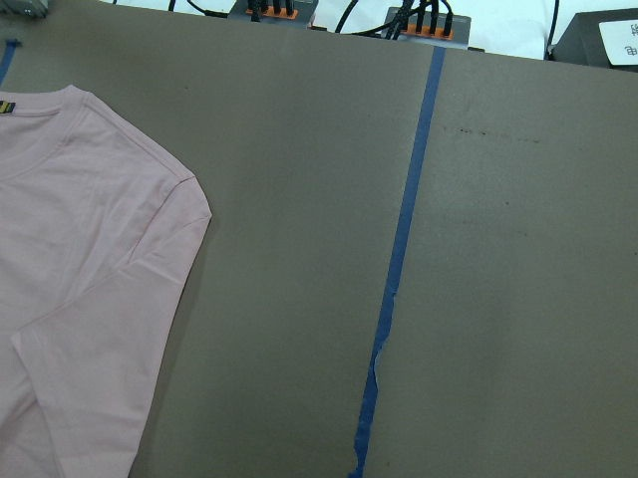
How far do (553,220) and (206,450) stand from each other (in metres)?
0.316

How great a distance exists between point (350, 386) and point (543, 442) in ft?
0.455

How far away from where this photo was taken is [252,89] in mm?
413

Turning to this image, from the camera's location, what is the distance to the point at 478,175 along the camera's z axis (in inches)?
14.78

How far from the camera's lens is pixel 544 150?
37.7cm

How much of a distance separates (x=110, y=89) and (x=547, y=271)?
1.338 ft

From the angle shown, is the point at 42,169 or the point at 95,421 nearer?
the point at 95,421

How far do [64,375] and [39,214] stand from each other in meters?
0.140

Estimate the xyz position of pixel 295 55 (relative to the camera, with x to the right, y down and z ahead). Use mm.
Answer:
(-22, -166, 419)

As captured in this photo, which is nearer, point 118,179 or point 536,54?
point 118,179

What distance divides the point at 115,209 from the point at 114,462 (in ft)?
0.649

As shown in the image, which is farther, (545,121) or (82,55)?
(82,55)

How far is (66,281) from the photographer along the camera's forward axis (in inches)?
14.86

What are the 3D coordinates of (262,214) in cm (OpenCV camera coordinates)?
(-4.8, -1.9, 38.1)

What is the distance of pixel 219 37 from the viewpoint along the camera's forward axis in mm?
430

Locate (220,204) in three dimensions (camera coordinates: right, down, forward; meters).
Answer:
(-0.083, -0.028, 0.386)

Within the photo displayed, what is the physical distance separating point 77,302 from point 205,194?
5.29 inches

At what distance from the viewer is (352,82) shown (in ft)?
1.335

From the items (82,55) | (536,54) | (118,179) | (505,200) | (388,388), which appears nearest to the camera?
(388,388)

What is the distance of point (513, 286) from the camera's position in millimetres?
350

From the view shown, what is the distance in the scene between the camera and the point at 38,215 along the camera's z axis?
1.298 ft

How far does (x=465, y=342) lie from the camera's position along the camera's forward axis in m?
0.342

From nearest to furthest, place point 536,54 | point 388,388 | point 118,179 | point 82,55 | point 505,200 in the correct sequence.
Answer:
point 388,388 → point 505,200 → point 118,179 → point 82,55 → point 536,54
